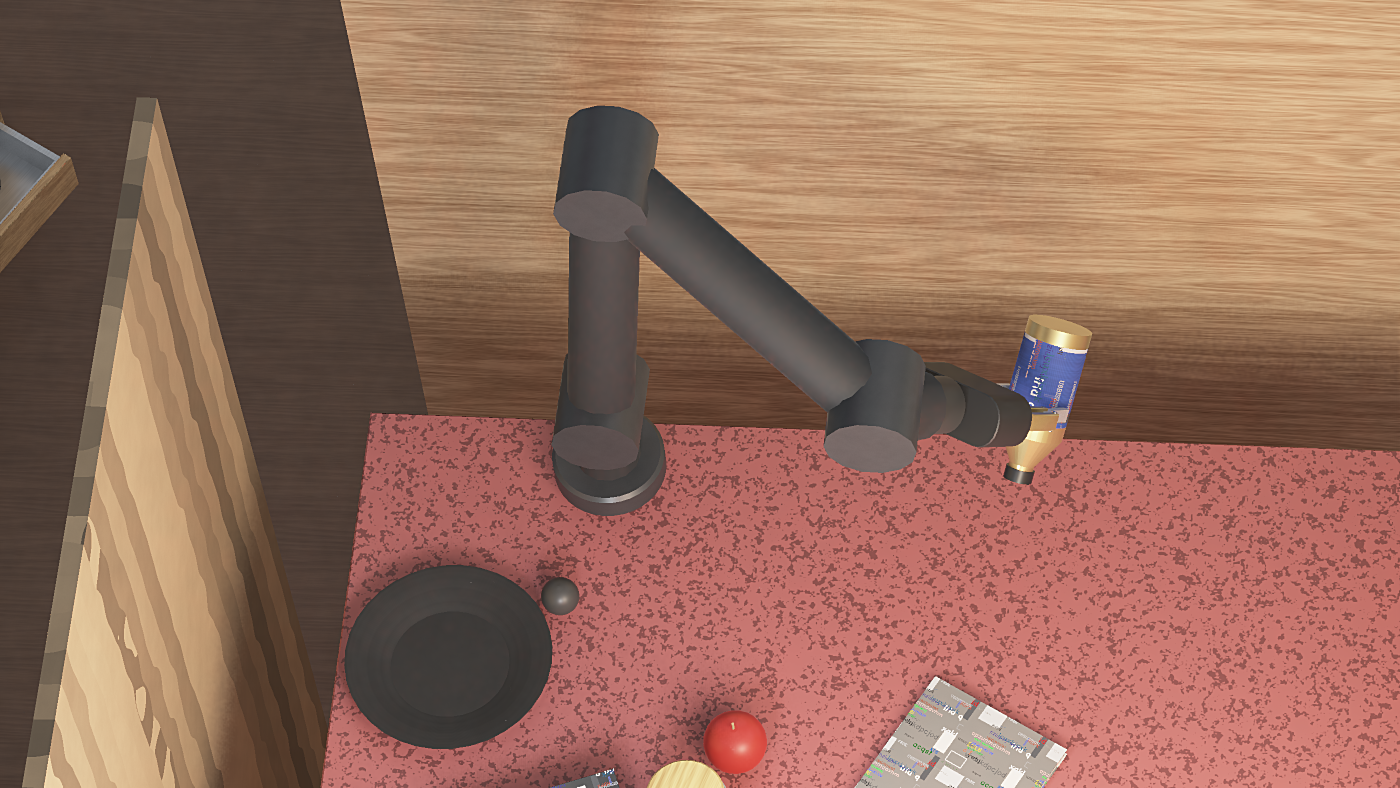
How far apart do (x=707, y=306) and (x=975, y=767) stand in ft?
1.92

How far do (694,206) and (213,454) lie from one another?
70.4 cm

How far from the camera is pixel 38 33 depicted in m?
6.90

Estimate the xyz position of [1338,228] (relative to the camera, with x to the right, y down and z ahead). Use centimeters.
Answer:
(67.6, -17.5, 553.9)

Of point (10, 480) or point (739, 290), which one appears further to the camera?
point (10, 480)

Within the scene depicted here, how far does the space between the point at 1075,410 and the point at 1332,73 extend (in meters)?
0.73

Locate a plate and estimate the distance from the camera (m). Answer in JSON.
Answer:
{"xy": [448, 657], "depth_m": 5.387}

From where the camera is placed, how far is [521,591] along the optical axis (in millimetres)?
5403

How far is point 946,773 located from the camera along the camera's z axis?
5273 millimetres

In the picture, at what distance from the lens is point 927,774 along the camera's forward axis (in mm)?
5273

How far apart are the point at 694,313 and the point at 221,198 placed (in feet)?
3.75

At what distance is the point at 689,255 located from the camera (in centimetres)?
499.8

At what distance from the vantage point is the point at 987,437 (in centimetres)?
512.9

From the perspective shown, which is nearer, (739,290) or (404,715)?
(739,290)

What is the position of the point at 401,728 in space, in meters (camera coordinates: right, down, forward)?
(-0.304, 0.341, 5.334)

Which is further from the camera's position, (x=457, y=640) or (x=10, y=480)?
(x=10, y=480)

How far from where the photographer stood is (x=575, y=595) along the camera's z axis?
5.39m

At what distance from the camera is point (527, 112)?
547.8 centimetres
